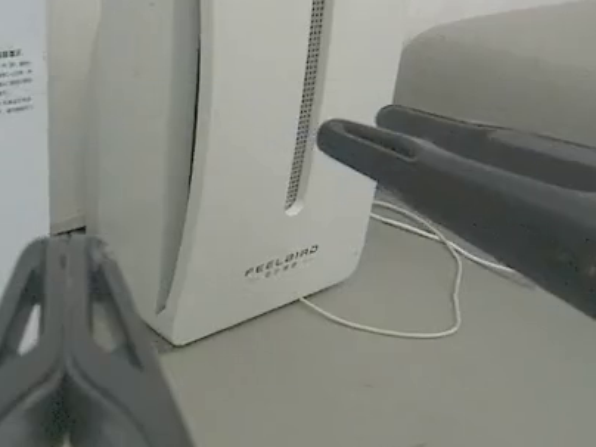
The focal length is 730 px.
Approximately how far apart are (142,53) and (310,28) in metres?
0.206

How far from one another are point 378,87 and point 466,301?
0.418 metres

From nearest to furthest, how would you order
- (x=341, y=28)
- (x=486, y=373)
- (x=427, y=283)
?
(x=341, y=28) < (x=486, y=373) < (x=427, y=283)

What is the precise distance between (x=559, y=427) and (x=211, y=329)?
0.453m

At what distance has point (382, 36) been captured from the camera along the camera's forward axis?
999mm

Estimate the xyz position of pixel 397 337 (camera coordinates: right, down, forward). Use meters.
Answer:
(0.137, 0.169, 1.146)

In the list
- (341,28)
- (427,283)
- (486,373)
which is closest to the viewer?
(341,28)

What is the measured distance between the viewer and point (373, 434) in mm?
945

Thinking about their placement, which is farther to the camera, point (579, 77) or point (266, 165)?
point (579, 77)

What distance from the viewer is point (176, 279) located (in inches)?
37.84

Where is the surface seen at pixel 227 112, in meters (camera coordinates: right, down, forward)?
(-0.084, -0.131, 0.873)

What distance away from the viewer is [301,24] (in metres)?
0.893

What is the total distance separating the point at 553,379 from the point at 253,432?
0.448 m

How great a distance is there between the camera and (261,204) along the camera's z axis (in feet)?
3.268

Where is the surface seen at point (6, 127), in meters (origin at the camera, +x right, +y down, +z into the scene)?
(-0.207, -0.070, 0.492)

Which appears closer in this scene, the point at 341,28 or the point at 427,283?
the point at 341,28

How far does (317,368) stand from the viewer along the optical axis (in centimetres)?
104.7

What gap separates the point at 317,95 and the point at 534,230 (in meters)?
0.746

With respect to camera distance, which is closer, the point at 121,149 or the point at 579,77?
the point at 121,149

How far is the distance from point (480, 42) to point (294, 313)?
0.535m

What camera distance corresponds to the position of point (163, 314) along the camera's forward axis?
0.993 metres

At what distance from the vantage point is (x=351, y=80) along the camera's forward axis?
3.274 ft

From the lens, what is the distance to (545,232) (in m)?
0.241
